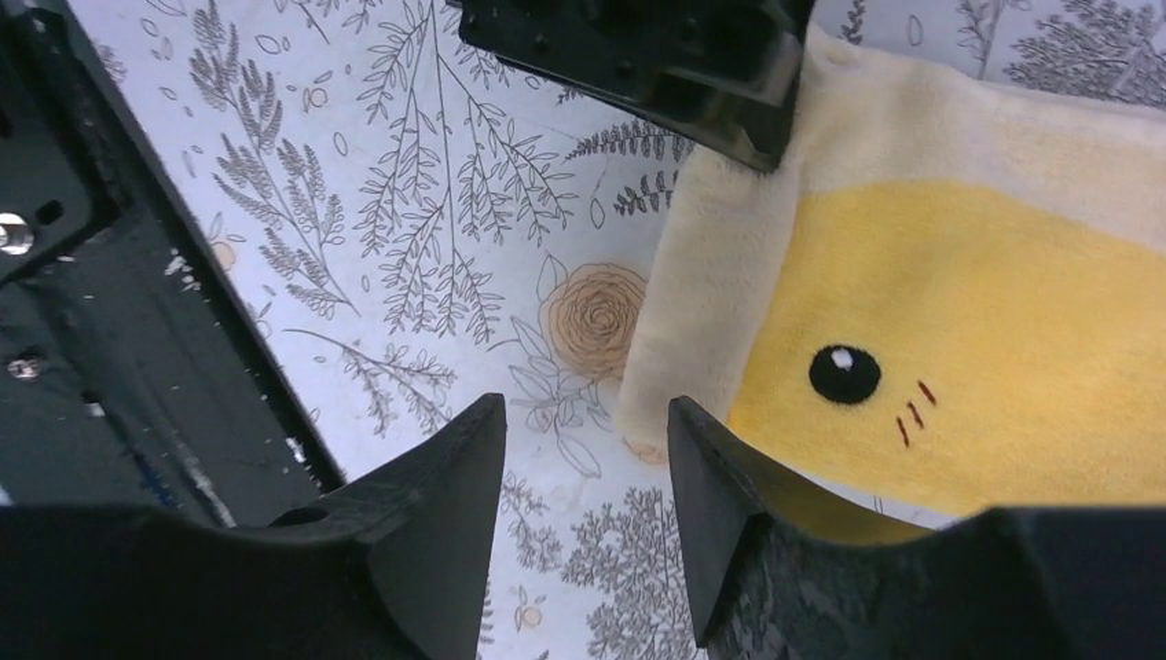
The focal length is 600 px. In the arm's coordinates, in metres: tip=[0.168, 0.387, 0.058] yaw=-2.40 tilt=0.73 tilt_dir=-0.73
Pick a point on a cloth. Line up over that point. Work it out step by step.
Cloth: pixel (905, 310)
Going straight down, the gripper lands at: (602, 362)
Gap right in the picture ≈ 0.091 m
Gap up in the picture ≈ 0.020 m
Picture right, in the arm's axes = (cos(yaw), sin(yaw)) = (cos(-2.40), sin(-2.40)) = (-0.737, -0.675)
Picture up, in the arm's axes = (-sin(yaw), cos(yaw)) = (0.675, -0.737)
Move = gap right × picture right + gap up × picture up = 0.091 × (-0.737, -0.675) + 0.020 × (0.675, -0.737) = (-0.054, -0.076) m
Target = tip + move = (0.168, 0.387) + (-0.054, -0.076) = (0.114, 0.311) m
Length of the move = √((-0.054)² + (-0.076)²) = 0.093 m
Lined up before moving (within 0.02 m)? 0.093 ≥ 0.02, so no
